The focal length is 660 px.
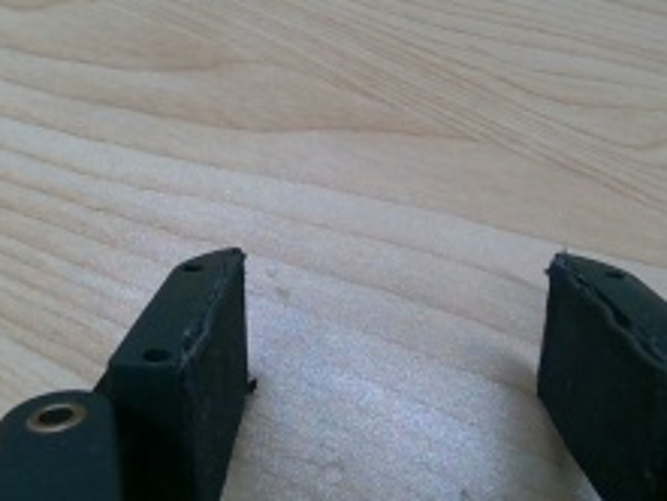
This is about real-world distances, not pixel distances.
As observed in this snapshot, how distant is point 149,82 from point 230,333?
8.6 cm

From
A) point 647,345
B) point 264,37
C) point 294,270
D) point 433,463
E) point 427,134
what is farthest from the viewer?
point 264,37

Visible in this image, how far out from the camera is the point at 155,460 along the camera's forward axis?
0.07 meters

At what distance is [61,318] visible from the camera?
114 mm

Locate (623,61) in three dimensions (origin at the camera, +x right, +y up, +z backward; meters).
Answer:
(0.069, 0.045, -0.158)

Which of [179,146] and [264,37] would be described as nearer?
[179,146]

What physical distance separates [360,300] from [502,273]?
27 millimetres

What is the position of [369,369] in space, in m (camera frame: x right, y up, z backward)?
(0.006, -0.020, -0.108)

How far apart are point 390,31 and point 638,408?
0.393 feet

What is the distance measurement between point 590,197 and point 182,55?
0.323 ft

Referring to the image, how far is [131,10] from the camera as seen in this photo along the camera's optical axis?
17.0cm

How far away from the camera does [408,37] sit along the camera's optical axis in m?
0.16

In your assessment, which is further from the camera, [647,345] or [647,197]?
[647,197]

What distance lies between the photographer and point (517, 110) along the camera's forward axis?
0.483ft

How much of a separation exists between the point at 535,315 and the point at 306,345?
0.04 m

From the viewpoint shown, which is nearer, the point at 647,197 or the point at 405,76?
the point at 647,197

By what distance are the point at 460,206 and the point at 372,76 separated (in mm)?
43

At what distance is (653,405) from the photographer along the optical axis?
0.222 ft

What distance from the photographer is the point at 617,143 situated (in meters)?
0.14

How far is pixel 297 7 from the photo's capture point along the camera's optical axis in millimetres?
171

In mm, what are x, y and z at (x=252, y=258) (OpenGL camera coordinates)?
(-15, -1, -122)

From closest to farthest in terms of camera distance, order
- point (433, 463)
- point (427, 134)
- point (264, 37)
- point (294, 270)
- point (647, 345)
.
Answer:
point (647, 345), point (433, 463), point (294, 270), point (427, 134), point (264, 37)

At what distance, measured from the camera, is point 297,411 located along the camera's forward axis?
0.341ft
